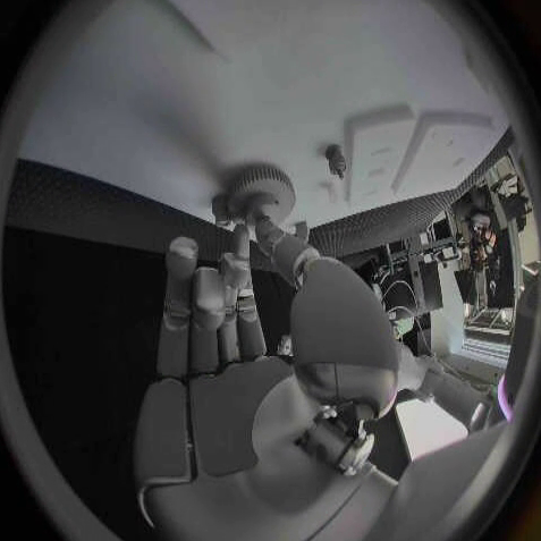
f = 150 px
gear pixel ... (261,189)
